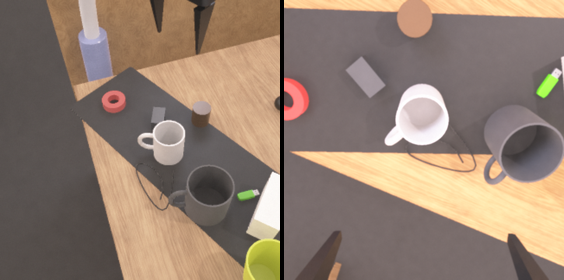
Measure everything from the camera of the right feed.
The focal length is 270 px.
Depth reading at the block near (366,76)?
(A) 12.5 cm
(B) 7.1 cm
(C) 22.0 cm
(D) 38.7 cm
(D)
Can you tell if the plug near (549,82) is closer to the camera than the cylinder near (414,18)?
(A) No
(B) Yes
(A)
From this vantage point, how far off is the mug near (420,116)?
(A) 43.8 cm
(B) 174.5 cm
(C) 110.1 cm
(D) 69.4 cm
(A)
